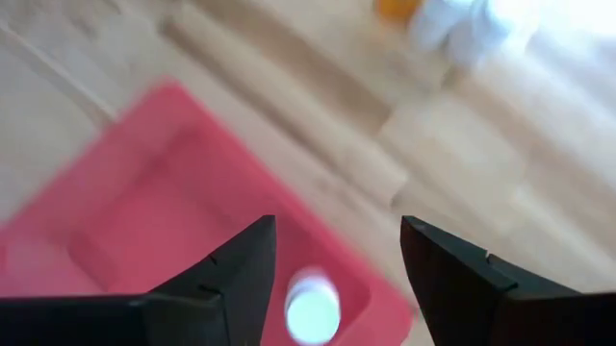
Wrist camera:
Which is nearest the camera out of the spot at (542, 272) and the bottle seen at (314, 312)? the bottle seen at (314, 312)
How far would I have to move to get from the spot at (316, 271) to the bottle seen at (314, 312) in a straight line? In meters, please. 0.075 meters
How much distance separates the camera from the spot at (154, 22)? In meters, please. 0.307 meters
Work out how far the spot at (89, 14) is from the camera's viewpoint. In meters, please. 0.306 meters
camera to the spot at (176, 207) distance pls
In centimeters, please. 28.4 centimeters
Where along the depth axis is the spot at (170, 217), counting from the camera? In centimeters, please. 28.3 centimeters
